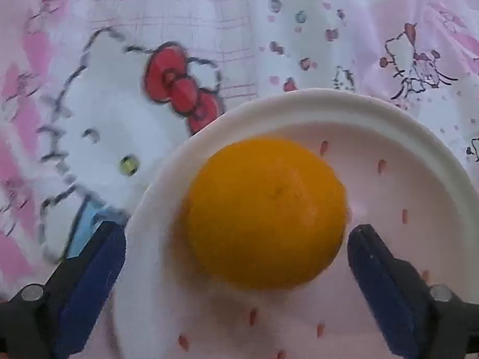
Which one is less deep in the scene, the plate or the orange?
The orange

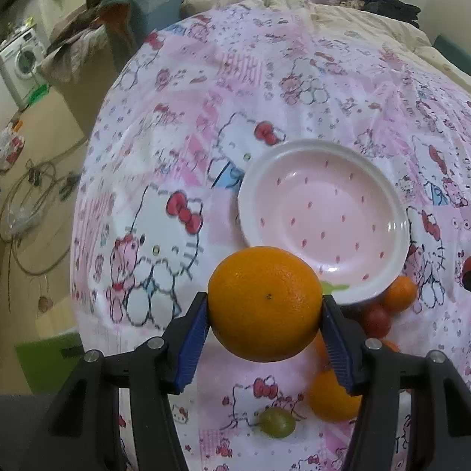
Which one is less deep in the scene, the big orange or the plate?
The big orange

